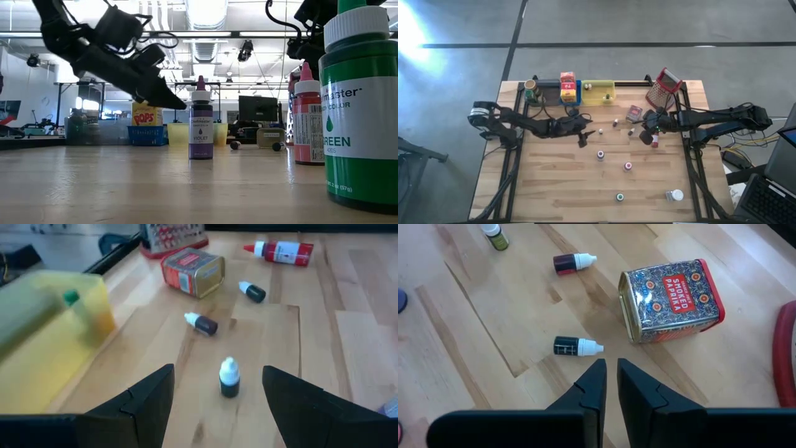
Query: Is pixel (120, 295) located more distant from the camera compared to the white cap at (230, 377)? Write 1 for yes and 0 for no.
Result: 1
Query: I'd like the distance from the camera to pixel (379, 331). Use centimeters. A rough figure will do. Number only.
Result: 23
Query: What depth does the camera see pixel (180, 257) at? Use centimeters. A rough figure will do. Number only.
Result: 32
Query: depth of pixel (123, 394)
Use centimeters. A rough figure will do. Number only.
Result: 7
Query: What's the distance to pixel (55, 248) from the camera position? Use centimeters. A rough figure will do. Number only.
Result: 272
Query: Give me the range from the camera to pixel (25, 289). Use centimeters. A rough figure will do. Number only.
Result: 27
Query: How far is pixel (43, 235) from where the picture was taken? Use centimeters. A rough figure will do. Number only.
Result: 307
